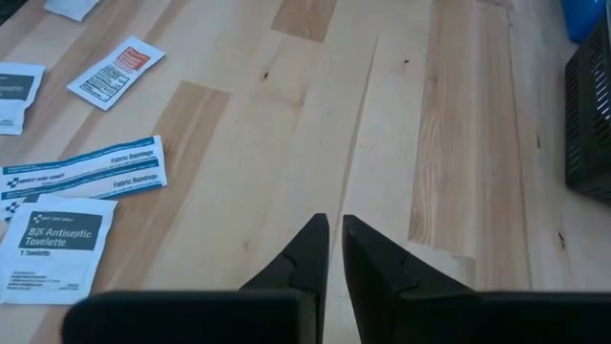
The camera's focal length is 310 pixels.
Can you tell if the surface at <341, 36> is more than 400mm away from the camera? no
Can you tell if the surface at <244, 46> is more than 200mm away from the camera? yes
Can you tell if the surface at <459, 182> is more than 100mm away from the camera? yes
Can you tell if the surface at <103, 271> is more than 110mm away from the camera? yes
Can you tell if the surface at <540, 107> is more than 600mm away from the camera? no
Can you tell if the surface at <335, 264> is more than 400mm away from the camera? no
